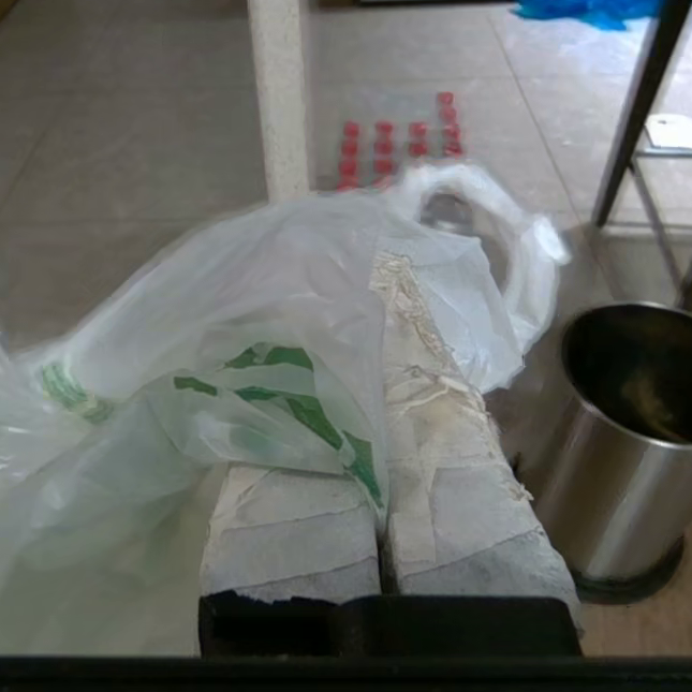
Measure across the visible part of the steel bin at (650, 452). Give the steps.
True size ≈ 35.6 cm
Endpoints: (628, 603), (672, 310)
Size in the image = √((672 − 628)² + (603 − 310)²) = 296 px
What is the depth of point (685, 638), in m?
0.79
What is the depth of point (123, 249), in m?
1.40
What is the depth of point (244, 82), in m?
1.91
